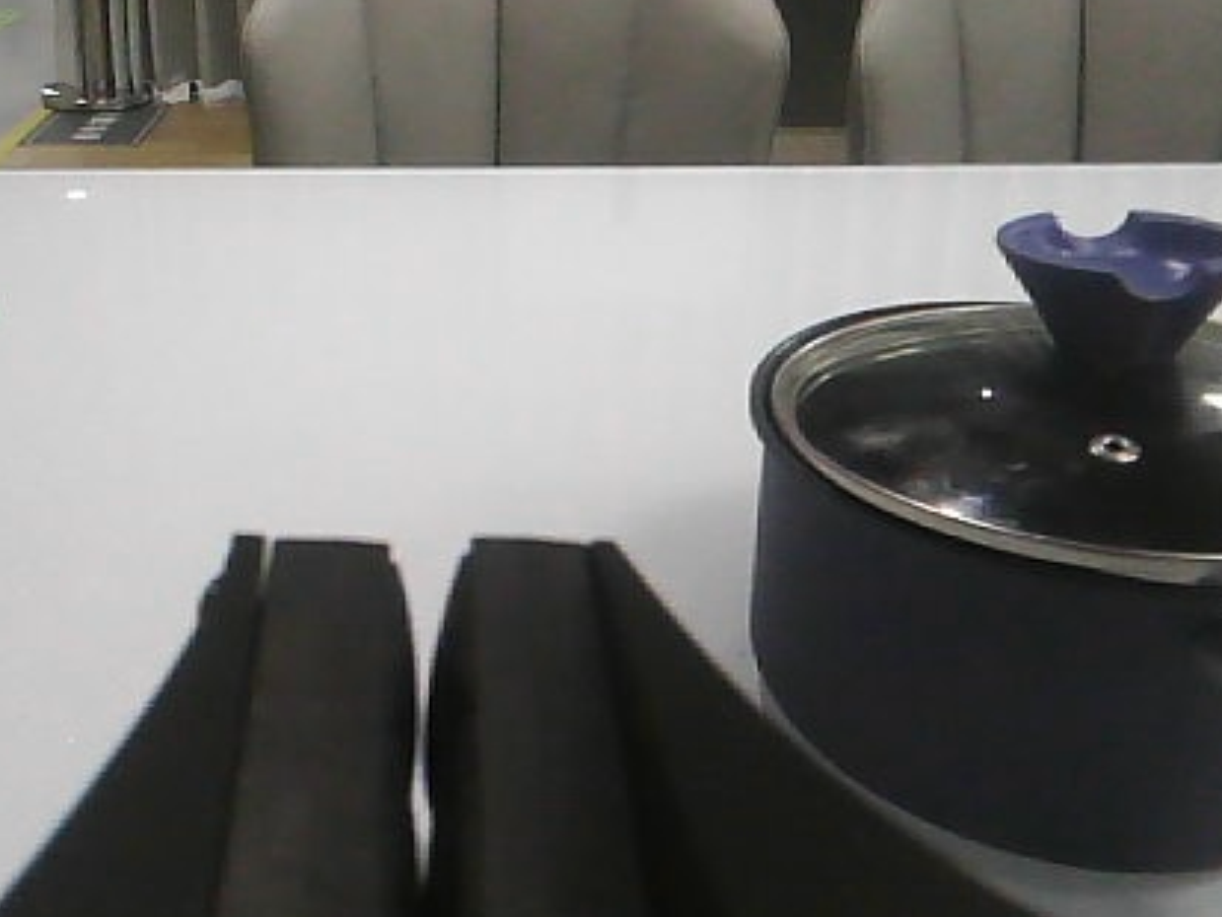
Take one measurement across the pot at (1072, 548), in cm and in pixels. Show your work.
Actual size ≈ 15.4 cm
Opposite edges: (1068, 232), (1068, 862)
Size in the image = 862 − 232 = 630 px
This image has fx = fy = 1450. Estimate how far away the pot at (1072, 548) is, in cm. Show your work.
Depth = focal length × actual size / size in the image = 1450 × 15.4 / 630 = 35.4 cm
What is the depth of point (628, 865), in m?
0.085
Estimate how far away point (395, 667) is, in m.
0.099
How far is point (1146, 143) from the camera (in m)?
1.321
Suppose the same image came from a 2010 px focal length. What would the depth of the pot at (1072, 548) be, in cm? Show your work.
Depth = focal length × actual size / size in the image = 2010 × 15.4 / 630 = 49.1 cm
